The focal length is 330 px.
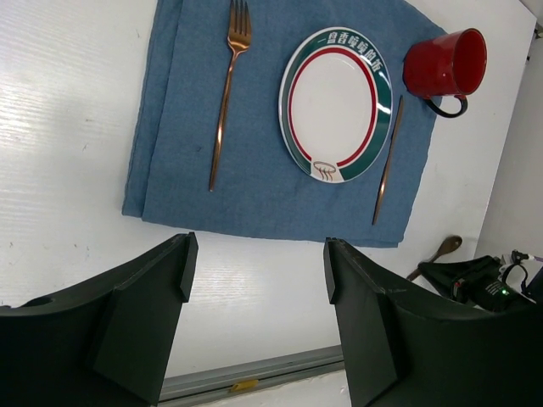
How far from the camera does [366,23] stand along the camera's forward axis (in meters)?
0.457

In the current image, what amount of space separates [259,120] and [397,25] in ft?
0.893

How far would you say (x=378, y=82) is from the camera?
19.01 inches

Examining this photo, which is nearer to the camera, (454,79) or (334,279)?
(334,279)

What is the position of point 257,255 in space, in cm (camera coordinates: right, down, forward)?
(-1.9, 6.6, 45.0)

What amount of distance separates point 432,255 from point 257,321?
16.15 inches

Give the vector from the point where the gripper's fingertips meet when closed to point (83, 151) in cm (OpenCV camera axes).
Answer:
(-17.4, -7.0, 16.8)

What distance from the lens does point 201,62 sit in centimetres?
35.3

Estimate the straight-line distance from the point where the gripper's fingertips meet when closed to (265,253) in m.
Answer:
0.311

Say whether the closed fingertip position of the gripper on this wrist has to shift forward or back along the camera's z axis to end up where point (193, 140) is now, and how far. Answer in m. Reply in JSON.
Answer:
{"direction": "forward", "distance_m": 0.216}

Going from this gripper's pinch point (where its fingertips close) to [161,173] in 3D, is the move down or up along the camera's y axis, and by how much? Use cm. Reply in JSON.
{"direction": "up", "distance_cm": 5.2}

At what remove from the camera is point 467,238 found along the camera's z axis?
741mm

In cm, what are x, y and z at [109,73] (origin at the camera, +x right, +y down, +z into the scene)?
(-15.5, -12.7, 31.5)

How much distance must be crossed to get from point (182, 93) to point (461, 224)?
64.2 cm

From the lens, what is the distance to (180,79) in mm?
345

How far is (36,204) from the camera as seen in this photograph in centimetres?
30.6

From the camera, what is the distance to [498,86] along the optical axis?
0.677m

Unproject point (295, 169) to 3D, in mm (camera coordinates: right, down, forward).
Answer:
(32, -50, 443)

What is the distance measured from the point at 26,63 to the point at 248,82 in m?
0.211

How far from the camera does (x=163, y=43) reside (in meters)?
0.332

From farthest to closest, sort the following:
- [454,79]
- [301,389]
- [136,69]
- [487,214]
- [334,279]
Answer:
[487,214] → [301,389] → [454,79] → [136,69] → [334,279]

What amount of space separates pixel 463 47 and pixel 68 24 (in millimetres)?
508

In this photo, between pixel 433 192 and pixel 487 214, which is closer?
pixel 433 192

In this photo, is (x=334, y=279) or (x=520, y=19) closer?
(x=334, y=279)

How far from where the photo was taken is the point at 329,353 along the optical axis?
575 millimetres

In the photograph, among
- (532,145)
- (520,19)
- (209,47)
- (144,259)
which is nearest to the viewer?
(144,259)

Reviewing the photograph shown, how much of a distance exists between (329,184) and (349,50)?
182 mm
